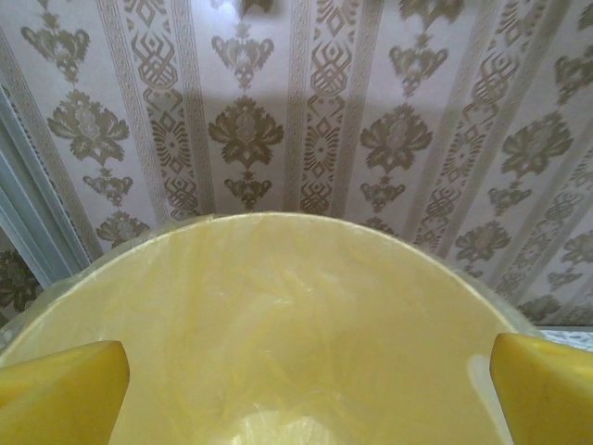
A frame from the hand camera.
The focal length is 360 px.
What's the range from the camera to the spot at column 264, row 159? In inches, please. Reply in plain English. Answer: The spot at column 264, row 159 is at a depth of 14.0 inches.
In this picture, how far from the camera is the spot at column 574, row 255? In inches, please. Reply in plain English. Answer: Measured from the camera, the spot at column 574, row 255 is 18.2 inches away.
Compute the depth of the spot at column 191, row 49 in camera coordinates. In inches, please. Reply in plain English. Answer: Looking through the camera, the spot at column 191, row 49 is about 11.2 inches away.
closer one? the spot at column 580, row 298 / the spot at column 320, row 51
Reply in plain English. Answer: When the spot at column 580, row 298 and the spot at column 320, row 51 are compared by distance to the camera, the closer is the spot at column 320, row 51.
